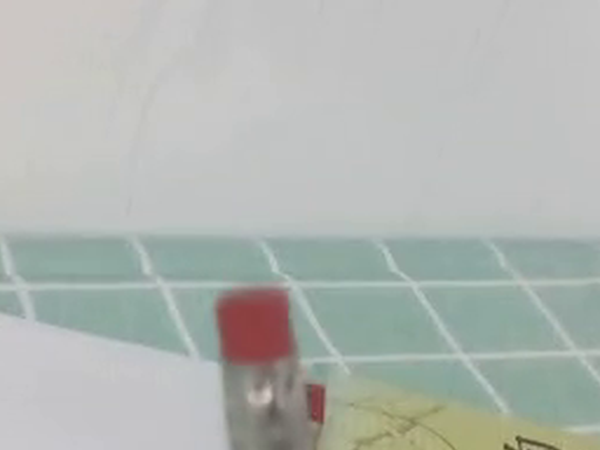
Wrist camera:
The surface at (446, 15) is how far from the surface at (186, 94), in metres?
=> 0.093 metres
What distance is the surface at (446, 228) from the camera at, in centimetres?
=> 53.8 centimetres
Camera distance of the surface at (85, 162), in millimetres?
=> 471 millimetres
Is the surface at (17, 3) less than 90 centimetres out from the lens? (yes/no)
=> yes
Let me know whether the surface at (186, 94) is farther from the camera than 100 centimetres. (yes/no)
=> no
